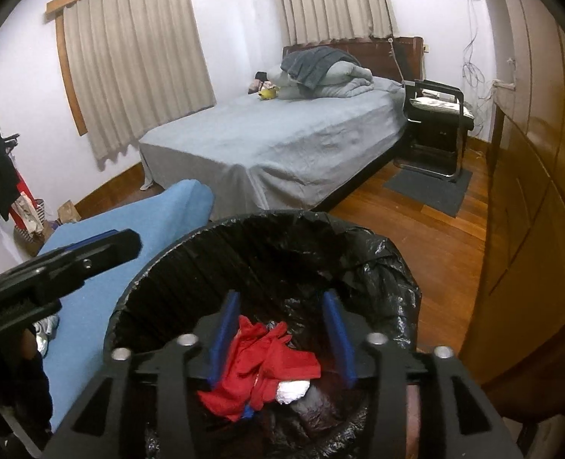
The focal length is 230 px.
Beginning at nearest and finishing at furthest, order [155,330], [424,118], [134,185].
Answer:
[155,330], [424,118], [134,185]

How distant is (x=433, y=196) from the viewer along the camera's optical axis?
1.15 metres

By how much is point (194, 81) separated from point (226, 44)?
774mm

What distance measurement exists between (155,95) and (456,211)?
290.2 cm

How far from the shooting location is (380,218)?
3.567ft

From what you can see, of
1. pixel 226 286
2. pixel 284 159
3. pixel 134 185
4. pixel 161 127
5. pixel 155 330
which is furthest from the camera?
pixel 134 185

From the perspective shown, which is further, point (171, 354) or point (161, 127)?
point (161, 127)

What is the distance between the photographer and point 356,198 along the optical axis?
1242mm

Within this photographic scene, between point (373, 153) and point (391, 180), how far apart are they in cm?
21.8

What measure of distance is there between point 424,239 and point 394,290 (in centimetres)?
92.2

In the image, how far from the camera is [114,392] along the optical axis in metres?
0.05

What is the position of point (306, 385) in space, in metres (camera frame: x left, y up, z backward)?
(-0.029, -0.190, -0.237)

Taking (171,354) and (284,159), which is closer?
(171,354)

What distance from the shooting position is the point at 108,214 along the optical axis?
1.589ft

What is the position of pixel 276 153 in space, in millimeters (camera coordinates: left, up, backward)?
(21, 267, -788)

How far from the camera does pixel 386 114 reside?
51.02 inches

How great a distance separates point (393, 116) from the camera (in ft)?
4.48

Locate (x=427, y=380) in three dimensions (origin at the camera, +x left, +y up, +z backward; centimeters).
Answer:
(-5.3, -5.5, -5.9)

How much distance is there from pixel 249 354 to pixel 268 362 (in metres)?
0.03

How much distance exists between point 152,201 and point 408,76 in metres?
1.92

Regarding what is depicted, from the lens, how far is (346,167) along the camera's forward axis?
3.622 ft

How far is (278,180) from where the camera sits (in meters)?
0.81

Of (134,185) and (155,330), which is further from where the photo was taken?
(134,185)
